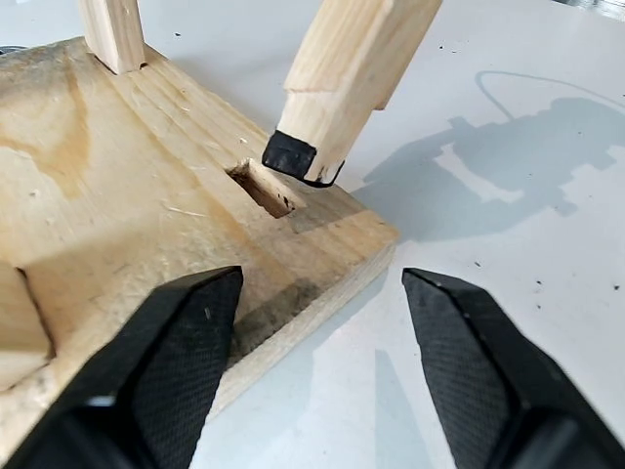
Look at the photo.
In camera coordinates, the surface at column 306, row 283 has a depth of 4.1 in.
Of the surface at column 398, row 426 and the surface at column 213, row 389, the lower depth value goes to the surface at column 213, row 389.
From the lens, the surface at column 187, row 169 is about 5.3 in away.
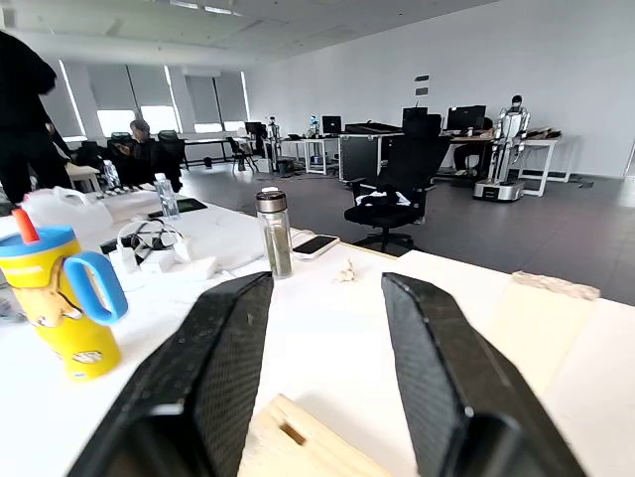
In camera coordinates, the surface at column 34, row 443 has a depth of 11.4 in.
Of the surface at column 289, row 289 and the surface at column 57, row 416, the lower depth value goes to the surface at column 57, row 416.
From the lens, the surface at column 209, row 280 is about 22.1 in away.
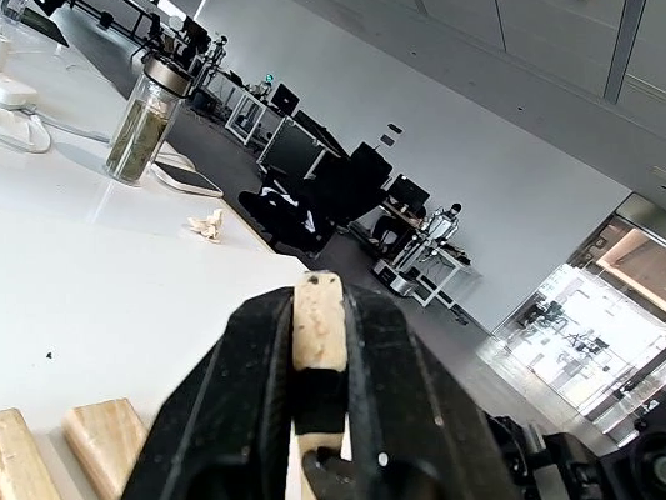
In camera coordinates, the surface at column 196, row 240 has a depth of 21.5 in.
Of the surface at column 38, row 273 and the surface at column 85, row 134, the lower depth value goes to the surface at column 38, row 273.
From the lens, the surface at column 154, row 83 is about 20.6 in away.
